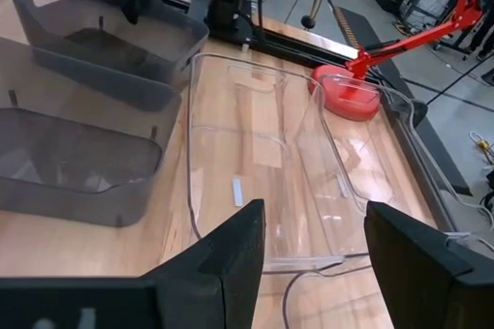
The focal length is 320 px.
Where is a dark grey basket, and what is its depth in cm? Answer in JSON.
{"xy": [75, 143], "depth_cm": 34.0}
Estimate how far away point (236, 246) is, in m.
0.070
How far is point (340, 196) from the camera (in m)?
0.445
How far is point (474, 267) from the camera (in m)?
0.061
